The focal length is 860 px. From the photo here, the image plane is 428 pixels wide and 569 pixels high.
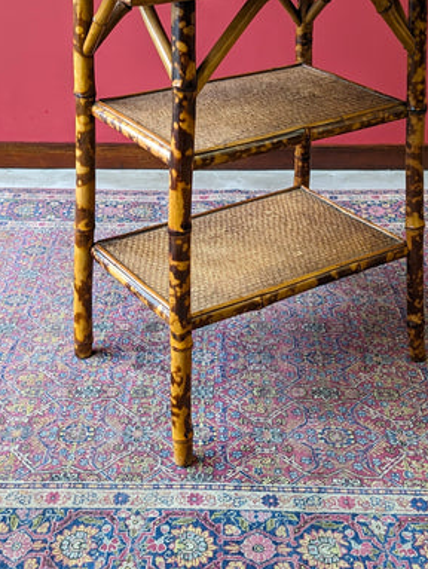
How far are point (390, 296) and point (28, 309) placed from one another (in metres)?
1.01

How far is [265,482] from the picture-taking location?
5.92 ft

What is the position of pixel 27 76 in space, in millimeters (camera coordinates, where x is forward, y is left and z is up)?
(3105, 685, 763)

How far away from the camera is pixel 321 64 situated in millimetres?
3084

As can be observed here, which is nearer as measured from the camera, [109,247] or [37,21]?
[109,247]

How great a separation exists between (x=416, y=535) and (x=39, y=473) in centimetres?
77

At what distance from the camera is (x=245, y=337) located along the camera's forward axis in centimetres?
228

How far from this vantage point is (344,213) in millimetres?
2216

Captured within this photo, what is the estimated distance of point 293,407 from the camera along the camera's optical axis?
201 centimetres

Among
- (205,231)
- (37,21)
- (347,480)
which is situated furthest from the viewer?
(37,21)

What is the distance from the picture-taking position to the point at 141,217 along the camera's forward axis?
2872 mm

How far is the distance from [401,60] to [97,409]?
178cm

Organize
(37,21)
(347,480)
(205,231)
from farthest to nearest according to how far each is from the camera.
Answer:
(37,21)
(205,231)
(347,480)

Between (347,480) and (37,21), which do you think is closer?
(347,480)

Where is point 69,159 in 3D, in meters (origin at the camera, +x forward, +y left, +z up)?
(3.23, 0.55, 0.47)

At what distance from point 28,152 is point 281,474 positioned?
73.3 inches

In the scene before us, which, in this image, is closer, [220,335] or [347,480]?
[347,480]

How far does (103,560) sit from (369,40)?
6.92ft

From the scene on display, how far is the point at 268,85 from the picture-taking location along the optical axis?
206 centimetres

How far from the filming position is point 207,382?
2109 mm

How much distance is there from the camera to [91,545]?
1.66 meters

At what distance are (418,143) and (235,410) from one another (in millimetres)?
746

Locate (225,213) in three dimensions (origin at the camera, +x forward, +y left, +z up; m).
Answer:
(2.26, -0.03, 0.19)
